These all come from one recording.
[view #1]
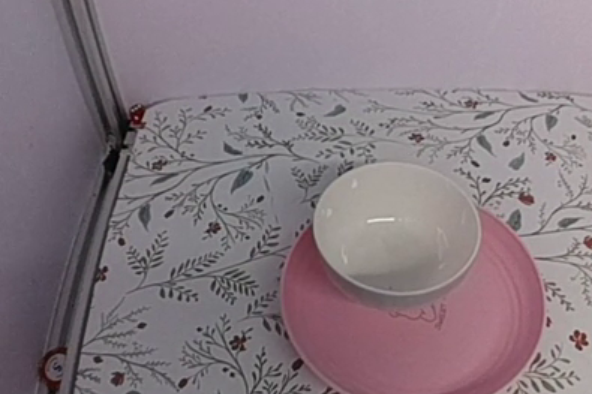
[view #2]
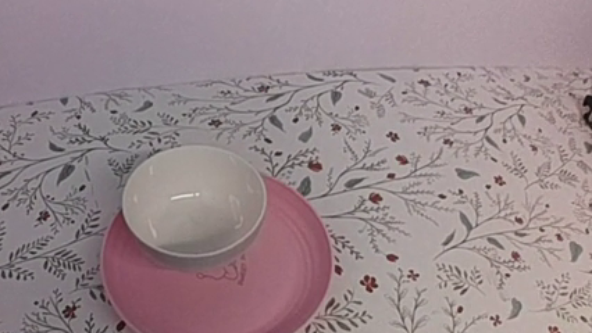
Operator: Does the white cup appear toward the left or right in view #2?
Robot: left
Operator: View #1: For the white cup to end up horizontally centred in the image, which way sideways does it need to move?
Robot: left
